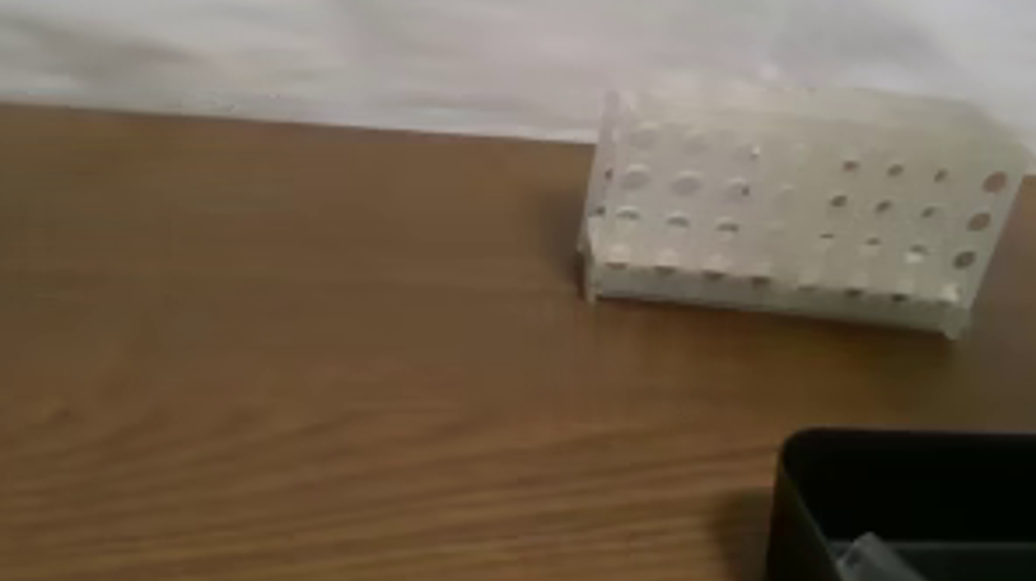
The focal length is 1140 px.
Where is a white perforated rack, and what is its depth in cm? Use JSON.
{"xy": [785, 201], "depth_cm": 48.8}
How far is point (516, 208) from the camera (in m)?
0.581
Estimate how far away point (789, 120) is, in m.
0.478
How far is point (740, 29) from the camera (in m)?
0.641
